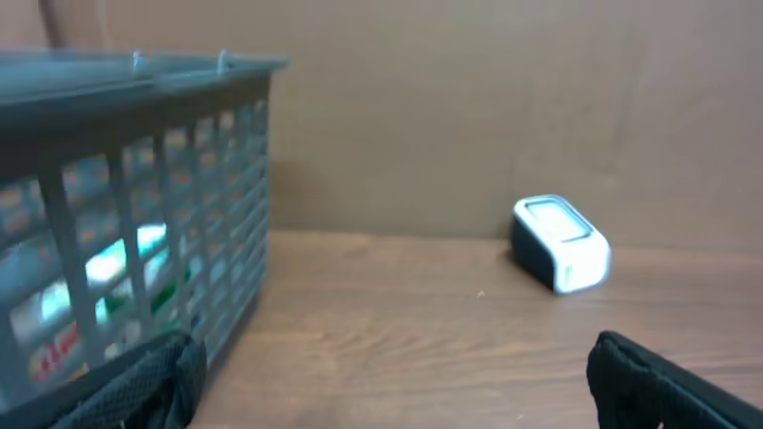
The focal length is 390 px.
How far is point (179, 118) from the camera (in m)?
0.243
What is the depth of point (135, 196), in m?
0.215
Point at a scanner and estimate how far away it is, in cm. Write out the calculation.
Pixel: (560, 243)
Endpoints: (515, 204), (596, 285)
Span in the image = √((596 − 515)² + (285 − 204)²) = 115 px
Actual span ≈ 15.1 cm
Distance = focal length × actual span ÷ span in the image = 390 × 15.1 ÷ 115 = 51.2 cm
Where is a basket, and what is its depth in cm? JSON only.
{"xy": [131, 204], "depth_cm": 21.1}
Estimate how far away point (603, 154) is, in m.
0.591
